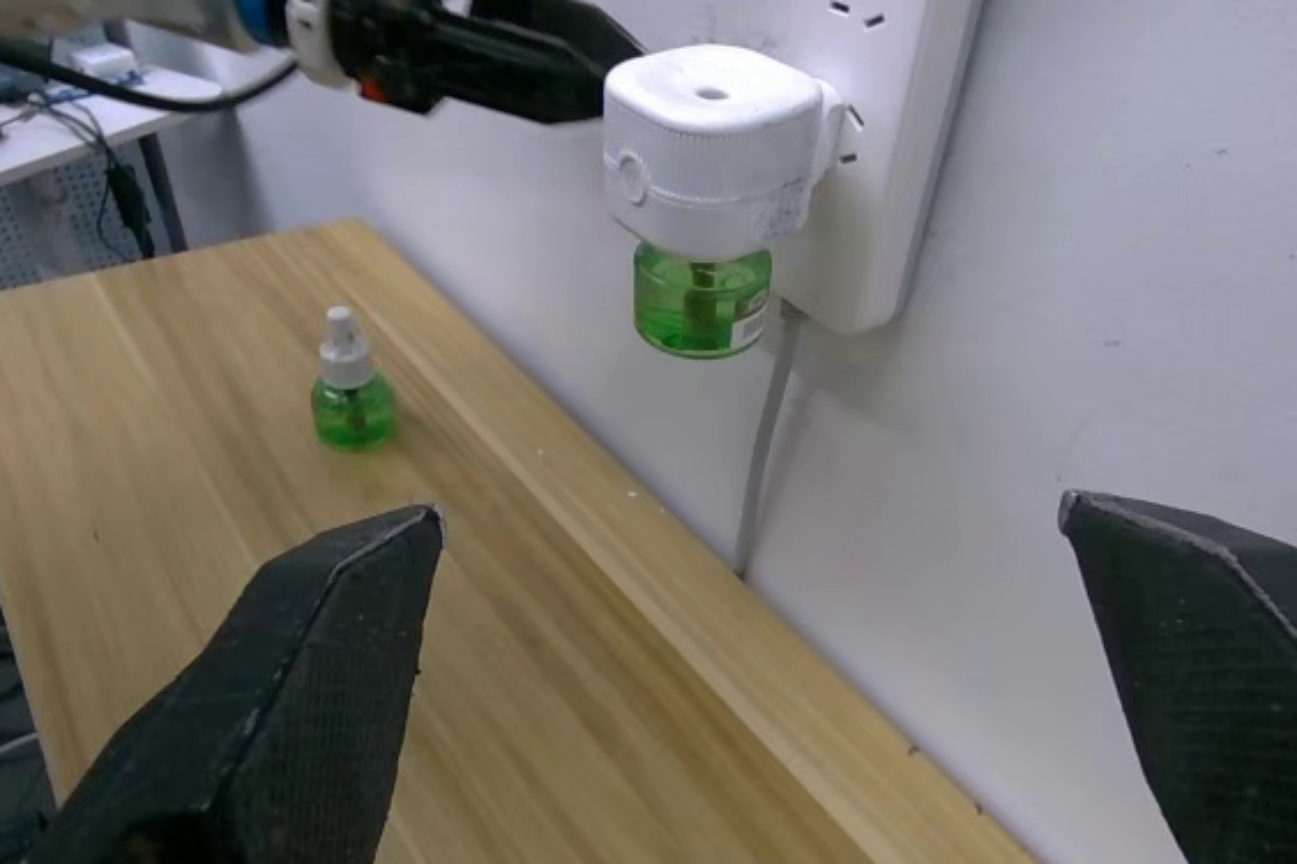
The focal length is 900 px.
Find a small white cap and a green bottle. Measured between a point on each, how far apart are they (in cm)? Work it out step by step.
Small white cap: at (349, 367), depth: about 47.3 cm
Green bottle: at (696, 309), depth: about 27.0 cm
Difference in the image plane: about 18.0 cm
Depth difference = 47.3 - 27.0 = 20.3 cm
Straight-line distance = sqrt(difference in the image plane^2 + depth difference^2) = sqrt(18.0^2 + 20.3^2) = 27.1 cm
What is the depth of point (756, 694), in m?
0.398
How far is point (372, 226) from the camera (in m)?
0.701
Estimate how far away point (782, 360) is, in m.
0.388
